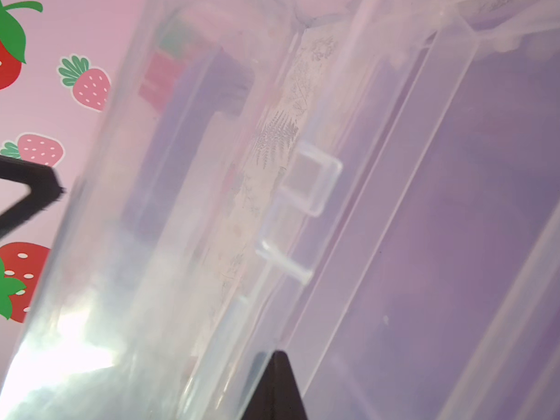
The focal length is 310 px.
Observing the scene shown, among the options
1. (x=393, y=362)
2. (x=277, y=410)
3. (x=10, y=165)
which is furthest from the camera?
(x=393, y=362)

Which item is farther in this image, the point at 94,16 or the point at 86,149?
the point at 86,149

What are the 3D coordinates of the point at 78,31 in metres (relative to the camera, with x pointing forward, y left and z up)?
(0.494, 0.337, 0.279)

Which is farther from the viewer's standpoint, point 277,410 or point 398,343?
point 398,343

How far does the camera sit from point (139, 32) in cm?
51.8

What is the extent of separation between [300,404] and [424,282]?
6.04 inches

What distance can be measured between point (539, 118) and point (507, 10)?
90 millimetres

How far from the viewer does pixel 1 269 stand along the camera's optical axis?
573 mm

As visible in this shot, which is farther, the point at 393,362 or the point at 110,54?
the point at 110,54

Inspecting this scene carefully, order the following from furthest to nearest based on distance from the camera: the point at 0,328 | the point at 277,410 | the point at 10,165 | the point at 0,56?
the point at 0,328
the point at 0,56
the point at 10,165
the point at 277,410

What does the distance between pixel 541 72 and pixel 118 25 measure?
0.58 m

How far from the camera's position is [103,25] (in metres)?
0.50

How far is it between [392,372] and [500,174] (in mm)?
128

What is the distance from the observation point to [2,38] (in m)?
0.46

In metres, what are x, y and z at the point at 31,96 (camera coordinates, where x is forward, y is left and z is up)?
(0.500, 0.420, 0.180)

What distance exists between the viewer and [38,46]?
482 mm

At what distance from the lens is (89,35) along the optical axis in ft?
1.64

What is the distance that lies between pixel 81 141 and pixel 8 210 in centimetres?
46.7

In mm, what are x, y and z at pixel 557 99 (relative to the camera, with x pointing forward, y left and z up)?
(167, -149, 56)

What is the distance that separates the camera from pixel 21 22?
46.5 centimetres

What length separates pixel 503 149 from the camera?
0.18 m

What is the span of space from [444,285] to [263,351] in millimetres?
146

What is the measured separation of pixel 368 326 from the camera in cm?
22.6
